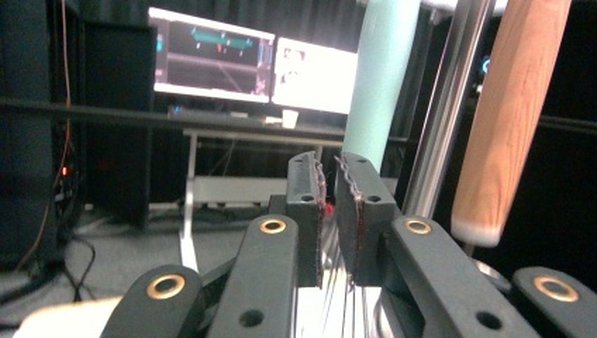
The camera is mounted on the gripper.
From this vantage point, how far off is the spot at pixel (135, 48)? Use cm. 139.6 cm.
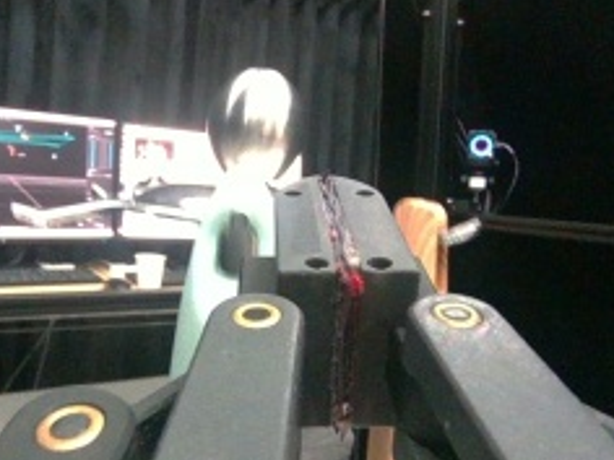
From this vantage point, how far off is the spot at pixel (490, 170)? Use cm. 152.1 cm.
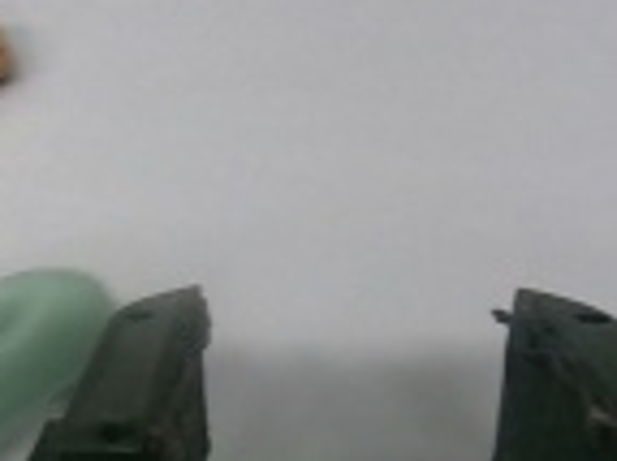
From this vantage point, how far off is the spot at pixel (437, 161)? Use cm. 15.8 cm.
